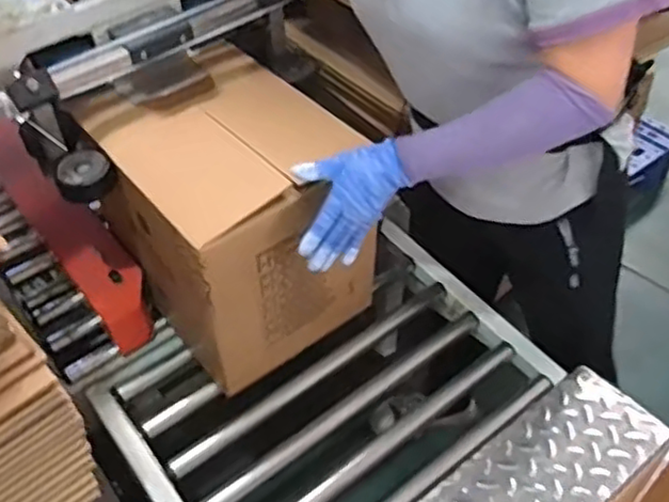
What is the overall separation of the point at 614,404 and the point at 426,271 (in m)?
0.367

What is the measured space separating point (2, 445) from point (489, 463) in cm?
63.7

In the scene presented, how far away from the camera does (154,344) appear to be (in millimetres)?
1087

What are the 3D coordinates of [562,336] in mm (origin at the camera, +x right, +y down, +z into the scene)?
(359, 135, 1101)

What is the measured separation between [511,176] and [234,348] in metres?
0.437

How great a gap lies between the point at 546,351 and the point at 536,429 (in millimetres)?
153

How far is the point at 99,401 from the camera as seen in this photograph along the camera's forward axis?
1021mm

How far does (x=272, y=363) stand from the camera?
102.8 centimetres

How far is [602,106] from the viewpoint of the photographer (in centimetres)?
70.0

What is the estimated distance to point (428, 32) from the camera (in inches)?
30.04

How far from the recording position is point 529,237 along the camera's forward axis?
45.93 inches

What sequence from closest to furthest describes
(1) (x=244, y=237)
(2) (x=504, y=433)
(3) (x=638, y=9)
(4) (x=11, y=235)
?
(3) (x=638, y=9)
(1) (x=244, y=237)
(2) (x=504, y=433)
(4) (x=11, y=235)

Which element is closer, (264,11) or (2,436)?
(2,436)

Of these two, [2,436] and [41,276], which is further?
[41,276]

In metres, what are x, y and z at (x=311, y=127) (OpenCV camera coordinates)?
(-0.032, -0.168, 0.940)

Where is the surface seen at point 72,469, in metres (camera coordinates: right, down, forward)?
(-0.270, 0.225, 0.699)

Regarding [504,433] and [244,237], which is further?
[504,433]

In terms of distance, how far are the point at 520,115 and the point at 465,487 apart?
514mm

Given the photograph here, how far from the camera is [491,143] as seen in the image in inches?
29.62

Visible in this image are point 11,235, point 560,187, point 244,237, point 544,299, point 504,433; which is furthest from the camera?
point 11,235

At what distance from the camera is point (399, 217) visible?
4.354 feet

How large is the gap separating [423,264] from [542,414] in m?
0.333

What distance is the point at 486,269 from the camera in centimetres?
121.7
